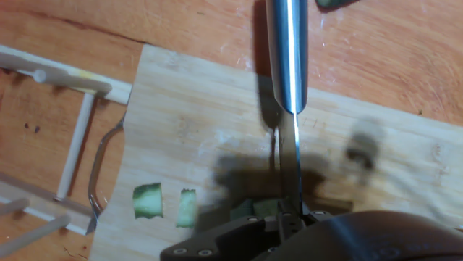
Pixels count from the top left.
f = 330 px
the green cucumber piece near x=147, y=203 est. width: 3 centimeters
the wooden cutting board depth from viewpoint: 29 centimeters
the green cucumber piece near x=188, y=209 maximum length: 3 centimeters
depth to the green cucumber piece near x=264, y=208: 28 centimeters
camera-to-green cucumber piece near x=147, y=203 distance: 30 centimeters
